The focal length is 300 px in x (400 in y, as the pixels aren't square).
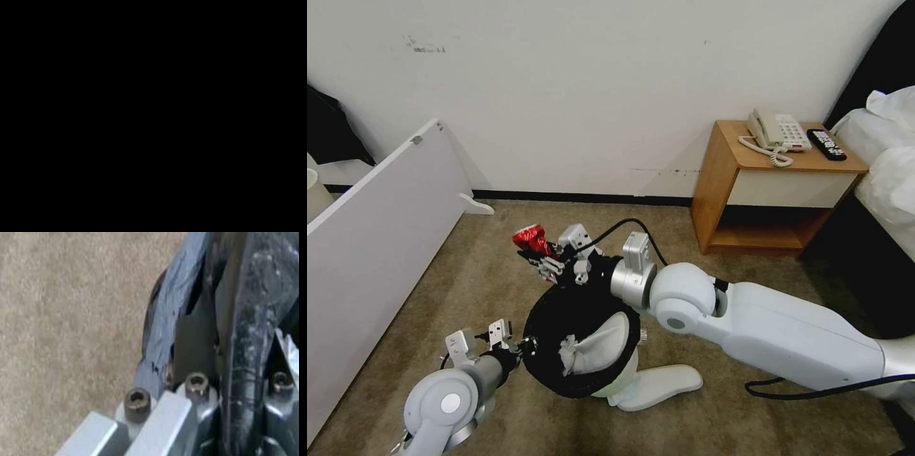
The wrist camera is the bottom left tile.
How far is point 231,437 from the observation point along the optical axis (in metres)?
0.087

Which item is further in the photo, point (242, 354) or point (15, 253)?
point (15, 253)

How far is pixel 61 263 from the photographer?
1.107 ft

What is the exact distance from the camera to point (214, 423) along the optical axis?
0.092 m

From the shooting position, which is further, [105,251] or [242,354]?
[105,251]

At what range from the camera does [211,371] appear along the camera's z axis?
0.330 feet

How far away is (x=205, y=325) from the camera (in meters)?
0.113

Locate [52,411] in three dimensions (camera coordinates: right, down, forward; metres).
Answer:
(-0.098, 0.051, 0.331)

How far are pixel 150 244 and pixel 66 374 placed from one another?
15.6 centimetres

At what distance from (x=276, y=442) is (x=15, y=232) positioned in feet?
1.018

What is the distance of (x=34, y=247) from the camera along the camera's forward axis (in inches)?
12.88

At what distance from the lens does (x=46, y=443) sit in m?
0.330

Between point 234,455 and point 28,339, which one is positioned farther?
point 28,339

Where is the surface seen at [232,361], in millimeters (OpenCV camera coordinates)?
(25, 4, 89)

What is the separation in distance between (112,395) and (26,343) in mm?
101

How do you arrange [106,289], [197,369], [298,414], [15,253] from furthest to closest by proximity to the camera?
[106,289] → [15,253] → [197,369] → [298,414]

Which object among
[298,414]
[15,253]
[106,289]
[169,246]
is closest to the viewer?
[298,414]

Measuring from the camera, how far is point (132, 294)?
1.214ft

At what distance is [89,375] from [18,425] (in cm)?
7.5

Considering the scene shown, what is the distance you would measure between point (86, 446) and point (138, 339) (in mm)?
298

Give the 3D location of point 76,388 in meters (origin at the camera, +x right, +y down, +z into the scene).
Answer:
(-0.077, 0.035, 0.340)

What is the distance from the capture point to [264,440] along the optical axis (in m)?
0.090

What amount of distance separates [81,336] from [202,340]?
0.823ft
